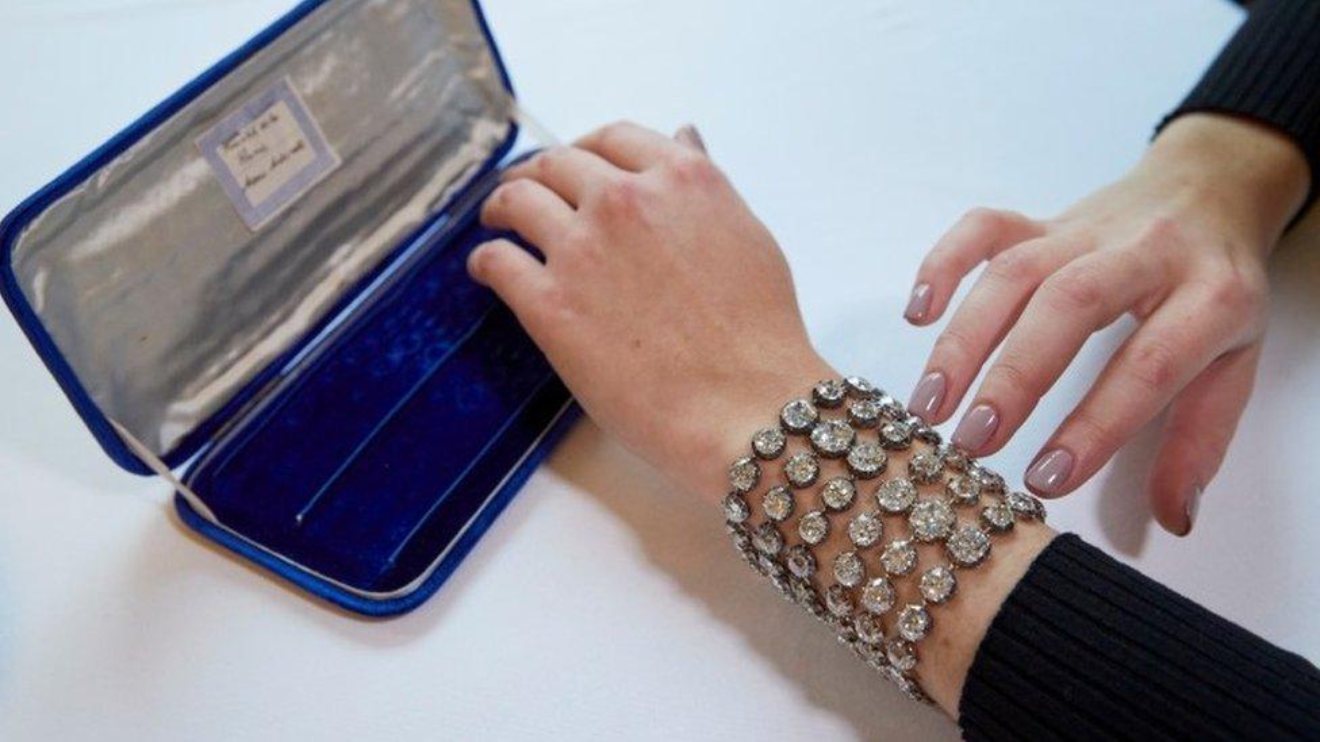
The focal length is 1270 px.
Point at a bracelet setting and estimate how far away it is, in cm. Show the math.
Pixel: (866, 519)
Edges: (766, 427), (950, 600)
Span in the image = √((950 - 766)² + (600 - 427)²) = 253 px
True span ≈ 6.3 cm
Depth = focal length × true span / span in the image = 1270 × 6.3 / 253 = 31.6 cm
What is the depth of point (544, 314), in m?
0.381
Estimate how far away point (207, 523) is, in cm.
36.3
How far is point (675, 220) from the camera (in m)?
0.386
